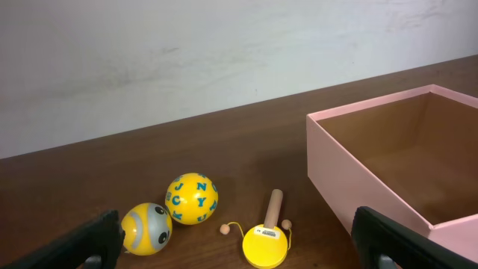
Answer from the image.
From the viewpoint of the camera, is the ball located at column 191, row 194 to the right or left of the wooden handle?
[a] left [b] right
[a] left
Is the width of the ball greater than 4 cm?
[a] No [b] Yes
[b] Yes
